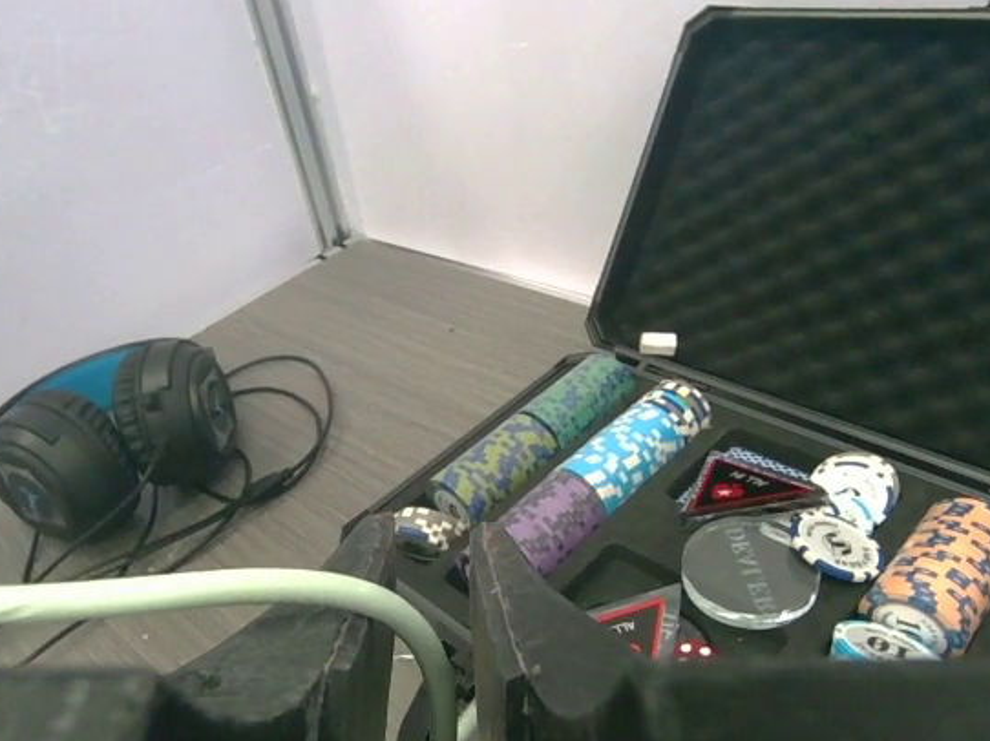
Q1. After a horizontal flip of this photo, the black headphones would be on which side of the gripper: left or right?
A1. right

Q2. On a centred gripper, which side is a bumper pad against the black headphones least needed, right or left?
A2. right

